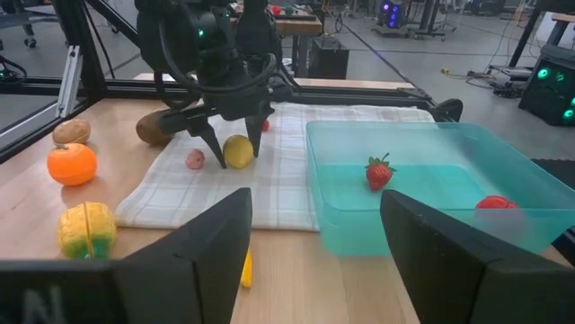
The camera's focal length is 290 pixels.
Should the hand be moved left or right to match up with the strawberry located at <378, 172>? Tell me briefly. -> Going by the photo, right.
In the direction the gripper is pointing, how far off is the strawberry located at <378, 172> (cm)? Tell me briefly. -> Estimated 25.0 cm.
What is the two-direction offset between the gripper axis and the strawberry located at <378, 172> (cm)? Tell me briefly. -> Go 10.8 cm to the right and 9.0 cm down.
